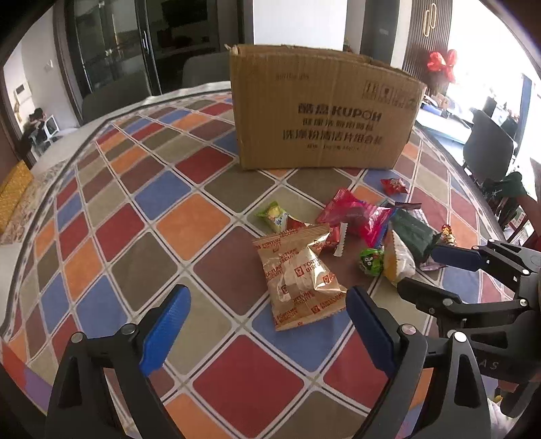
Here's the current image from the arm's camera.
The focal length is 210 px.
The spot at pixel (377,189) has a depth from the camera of 248 millimeters.
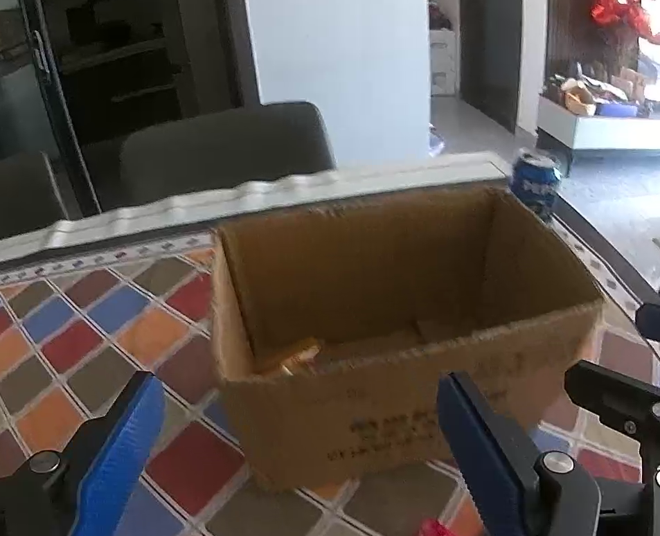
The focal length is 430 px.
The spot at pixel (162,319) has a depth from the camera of 447 millimeters.
